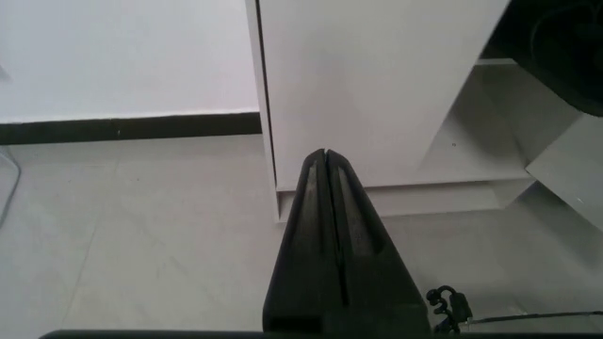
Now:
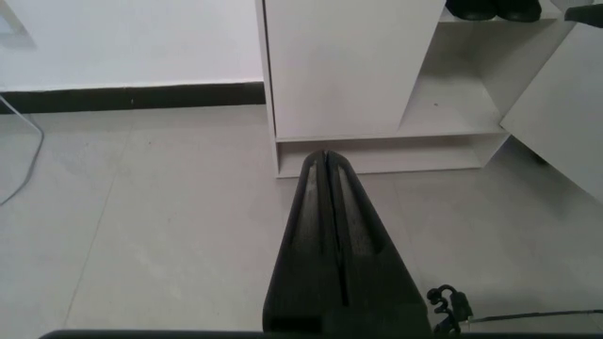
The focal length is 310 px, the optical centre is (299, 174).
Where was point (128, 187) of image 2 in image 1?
[112, 234]
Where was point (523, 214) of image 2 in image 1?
[550, 265]
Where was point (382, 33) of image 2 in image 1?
[402, 84]
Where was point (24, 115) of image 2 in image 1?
[0, 147]
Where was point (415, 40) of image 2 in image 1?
[439, 91]
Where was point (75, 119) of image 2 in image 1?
[57, 151]
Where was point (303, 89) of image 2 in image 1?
[307, 142]
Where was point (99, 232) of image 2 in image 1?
[78, 288]
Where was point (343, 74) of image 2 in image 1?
[353, 127]
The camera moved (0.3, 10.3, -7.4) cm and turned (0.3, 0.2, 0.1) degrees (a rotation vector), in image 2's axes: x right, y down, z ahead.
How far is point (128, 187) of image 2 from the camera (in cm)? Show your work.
In image 1: (112, 234)
Lens distortion: small
Corrected for the turn = (112, 234) rotated by (-0.3, -0.2, -0.1) degrees = (110, 236)
Disparity in y = 236 - 187 = 49 px
Pixels from centre = 236 - 174 = 62 px
Depth = (focal length · move down - pixels from centre · move ahead) / disparity = (310 · 10.3 - 62 · (-7.4)) / 49 = (3193 - (-458.8)) / 49 = 3651.8 / 49 = 74.5 cm
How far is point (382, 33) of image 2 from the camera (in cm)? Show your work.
In image 1: (402, 84)
Lens distortion: small
Corrected for the turn = (402, 84) rotated by (-0.3, -0.2, -0.1) degrees = (400, 86)
Disparity in y = 86 - 33 = 53 px
Pixels from centre = 86 - 174 = -88 px
Depth = (focal length · move down - pixels from centre · move ahead) / disparity = (310 · 10.3 - (-88) · (-7.4)) / 53 = (3193 - 651.2) / 53 = 2541.8 / 53 = 48.0 cm
